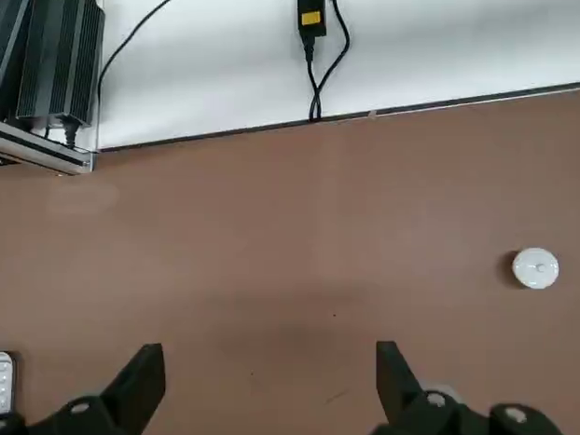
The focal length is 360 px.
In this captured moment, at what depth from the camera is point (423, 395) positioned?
0.323 feet

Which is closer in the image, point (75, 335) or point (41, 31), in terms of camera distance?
point (75, 335)

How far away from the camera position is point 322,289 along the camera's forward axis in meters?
0.547

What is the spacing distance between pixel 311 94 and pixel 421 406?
22.46 inches

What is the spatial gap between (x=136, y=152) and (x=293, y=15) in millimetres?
373

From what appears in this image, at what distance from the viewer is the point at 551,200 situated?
1.613 ft

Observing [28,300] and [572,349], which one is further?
[28,300]

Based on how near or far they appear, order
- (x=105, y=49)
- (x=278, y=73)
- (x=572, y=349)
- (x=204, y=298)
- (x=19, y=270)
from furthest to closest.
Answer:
(x=105, y=49) → (x=19, y=270) → (x=278, y=73) → (x=204, y=298) → (x=572, y=349)

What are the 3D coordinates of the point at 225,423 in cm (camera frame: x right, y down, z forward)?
(-9.9, 31.6, 54.9)

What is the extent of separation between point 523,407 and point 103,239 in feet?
2.229

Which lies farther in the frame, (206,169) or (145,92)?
(145,92)

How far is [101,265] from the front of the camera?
63.8 cm

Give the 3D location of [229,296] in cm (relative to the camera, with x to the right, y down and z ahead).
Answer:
(-9.6, 12.7, 57.7)

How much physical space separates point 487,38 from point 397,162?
0.239m

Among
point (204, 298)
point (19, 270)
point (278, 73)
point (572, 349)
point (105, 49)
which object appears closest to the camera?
point (572, 349)

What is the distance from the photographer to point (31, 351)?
0.644 m

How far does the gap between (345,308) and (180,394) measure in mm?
298

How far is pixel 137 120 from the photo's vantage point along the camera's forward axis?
0.675 m

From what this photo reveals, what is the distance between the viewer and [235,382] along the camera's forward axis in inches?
21.85

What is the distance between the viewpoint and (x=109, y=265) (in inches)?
24.96

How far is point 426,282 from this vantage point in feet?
1.685

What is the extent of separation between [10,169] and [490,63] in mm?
887

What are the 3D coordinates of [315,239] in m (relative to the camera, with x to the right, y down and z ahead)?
(0.040, 0.035, 0.560)
